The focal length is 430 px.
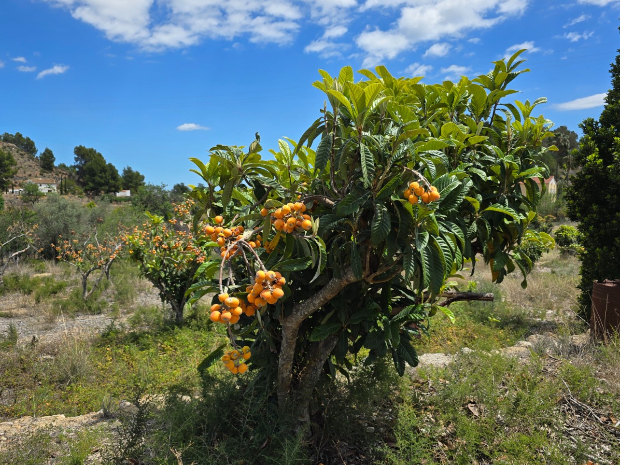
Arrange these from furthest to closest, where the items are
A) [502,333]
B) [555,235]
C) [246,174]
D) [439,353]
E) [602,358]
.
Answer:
[555,235]
[502,333]
[439,353]
[602,358]
[246,174]

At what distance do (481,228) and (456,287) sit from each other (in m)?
0.71

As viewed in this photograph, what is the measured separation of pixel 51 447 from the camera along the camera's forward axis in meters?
2.70

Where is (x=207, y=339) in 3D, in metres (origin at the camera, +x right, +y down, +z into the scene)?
(-1.29, 1.35, 5.41)

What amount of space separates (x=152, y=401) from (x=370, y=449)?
5.21 ft

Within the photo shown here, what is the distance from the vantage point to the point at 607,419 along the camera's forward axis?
2866 mm

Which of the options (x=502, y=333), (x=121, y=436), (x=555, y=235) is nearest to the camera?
(x=121, y=436)

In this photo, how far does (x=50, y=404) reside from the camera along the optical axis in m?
3.99

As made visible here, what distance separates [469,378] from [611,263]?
10.4ft

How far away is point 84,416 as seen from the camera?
343 cm

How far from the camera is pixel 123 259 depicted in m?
12.2

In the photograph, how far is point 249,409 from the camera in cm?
223

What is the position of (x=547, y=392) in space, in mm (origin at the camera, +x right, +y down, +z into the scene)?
(1537, 1032, 2803)

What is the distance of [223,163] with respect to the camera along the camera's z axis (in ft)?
6.93

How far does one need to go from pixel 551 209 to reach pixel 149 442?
20.0 meters

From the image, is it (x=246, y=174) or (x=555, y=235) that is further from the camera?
(x=555, y=235)

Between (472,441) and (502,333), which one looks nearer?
(472,441)

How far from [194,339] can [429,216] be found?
15.6 ft

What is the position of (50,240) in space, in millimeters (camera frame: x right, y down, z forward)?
(-8521, 243, 13904)

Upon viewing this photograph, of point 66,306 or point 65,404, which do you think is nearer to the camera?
point 65,404

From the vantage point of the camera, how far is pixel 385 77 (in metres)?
2.10

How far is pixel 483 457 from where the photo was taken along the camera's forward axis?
8.32 feet

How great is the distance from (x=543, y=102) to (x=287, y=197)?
1472 millimetres
